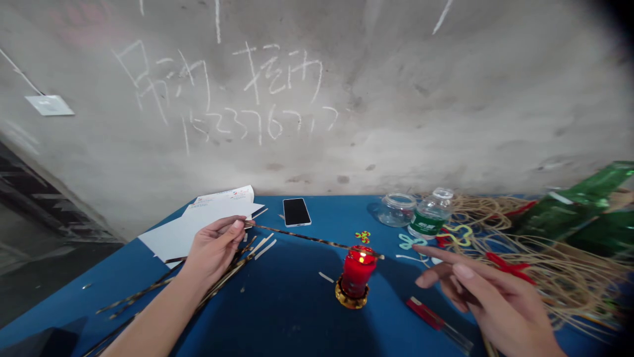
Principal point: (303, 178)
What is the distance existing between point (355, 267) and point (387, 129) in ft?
1.667

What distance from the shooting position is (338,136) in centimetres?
52.0

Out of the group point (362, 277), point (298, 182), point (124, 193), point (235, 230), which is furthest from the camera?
point (124, 193)

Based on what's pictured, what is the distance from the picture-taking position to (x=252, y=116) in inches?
19.62

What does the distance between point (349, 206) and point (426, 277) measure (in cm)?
35.1

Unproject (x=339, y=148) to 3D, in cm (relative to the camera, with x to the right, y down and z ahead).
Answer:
(12.6, -13.9, 54.7)

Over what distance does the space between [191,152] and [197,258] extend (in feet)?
1.764

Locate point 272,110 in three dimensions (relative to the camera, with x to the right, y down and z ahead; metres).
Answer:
(-0.097, -0.281, 0.487)

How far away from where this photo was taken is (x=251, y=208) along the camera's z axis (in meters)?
0.513

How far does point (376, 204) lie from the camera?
0.549 meters

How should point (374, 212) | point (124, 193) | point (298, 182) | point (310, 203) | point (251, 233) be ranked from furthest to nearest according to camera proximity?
1. point (124, 193)
2. point (298, 182)
3. point (310, 203)
4. point (374, 212)
5. point (251, 233)

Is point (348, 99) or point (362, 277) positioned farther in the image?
point (348, 99)

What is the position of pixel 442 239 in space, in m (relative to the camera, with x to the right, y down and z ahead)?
(0.348, 0.204, 0.389)

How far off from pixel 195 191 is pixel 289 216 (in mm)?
491

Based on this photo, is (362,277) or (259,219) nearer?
(362,277)

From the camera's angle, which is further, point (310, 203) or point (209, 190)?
point (209, 190)

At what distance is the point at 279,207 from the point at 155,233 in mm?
369

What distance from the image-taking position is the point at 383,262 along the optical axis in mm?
348

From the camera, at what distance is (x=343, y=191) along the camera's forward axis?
65.9 cm

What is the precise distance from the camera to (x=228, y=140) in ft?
1.822

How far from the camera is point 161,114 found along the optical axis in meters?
0.511

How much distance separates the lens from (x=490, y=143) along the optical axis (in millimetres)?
498

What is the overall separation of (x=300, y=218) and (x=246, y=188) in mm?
319
